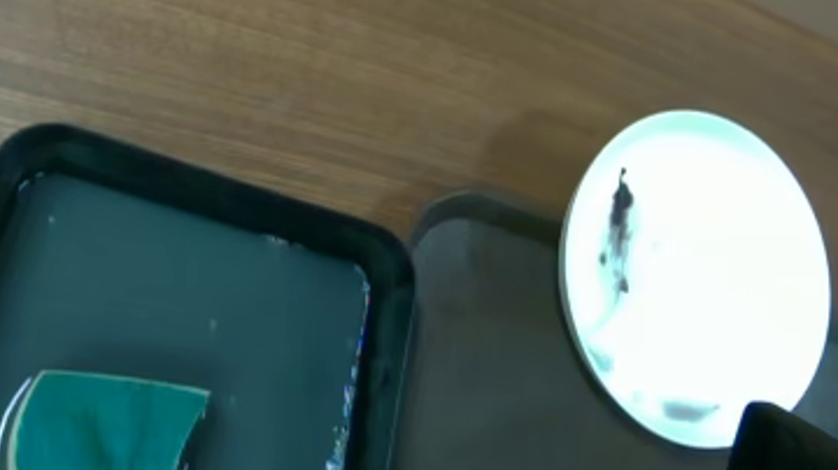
Query: How far forward along the gripper's axis does the narrow black tray near (145, 268) sit relative to the gripper's fingertips?
Result: Roughly 8.5 inches ahead of the tips.
Query: tcp to the green sponge along the approach axis, how far
Result: 5.6 inches in the pointing direction.
Query: Compute the depth of the wet white plate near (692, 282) in camera coordinates.
Result: Depth: 17.3 inches.
Query: The wet white plate left of the gripper? Yes or no?
Result: No.
